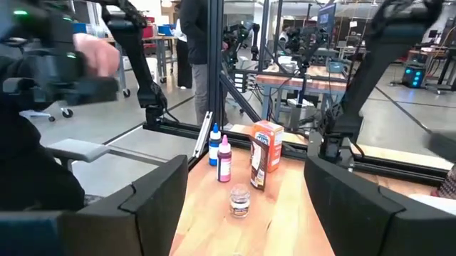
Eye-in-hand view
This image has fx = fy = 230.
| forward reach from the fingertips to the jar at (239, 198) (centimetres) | 27.6 |
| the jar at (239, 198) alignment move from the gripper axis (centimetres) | right: 1.5, then down: 23.2 |
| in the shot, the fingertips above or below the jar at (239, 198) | above |
